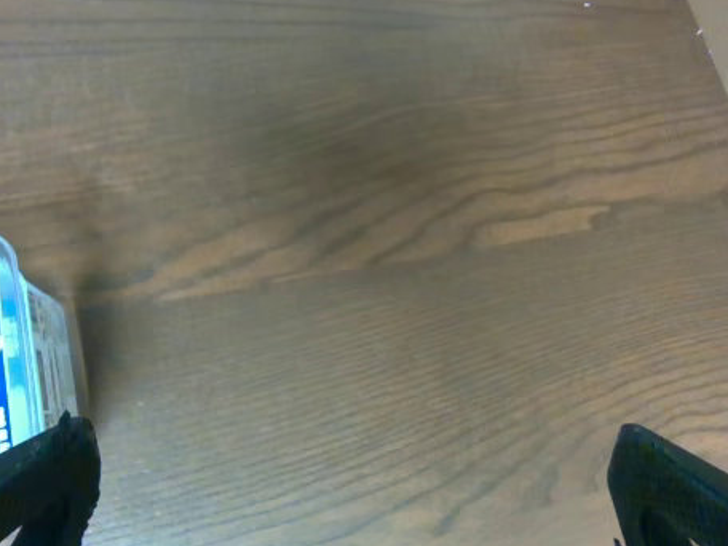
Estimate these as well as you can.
<question>From this vantage point, how far off is the spot at pixel (565, 465) in cm?</question>
<answer>around 35.3 centimetres</answer>
<question>Ranking the spot at pixel (243, 439) and the spot at pixel (457, 155) by distance from the camera, which comes out farther?</question>
<answer>the spot at pixel (457, 155)</answer>
<question>For the log: distance between the spot at pixel (422, 406) and the spot at pixel (241, 513) in cm?</question>
<answer>around 13.1 centimetres</answer>
<question>Distance from the spot at pixel (243, 439) to the spot at pixel (235, 395) in cm?</question>
<answer>around 2.8 centimetres</answer>
<question>how far away is the spot at pixel (241, 513) from the camera in this shot
Use cm.</question>
<answer>around 31.0 centimetres</answer>
<question>Tell me the distance from the camera to the spot at pixel (235, 395). Use cm.</question>
<answer>around 32.7 centimetres</answer>
<question>From the camera, how far is the spot at pixel (233, 414) in cm?</question>
<answer>around 32.4 centimetres</answer>
<question>distance from camera to the spot at pixel (422, 406) in cm?</question>
<answer>around 34.6 centimetres</answer>
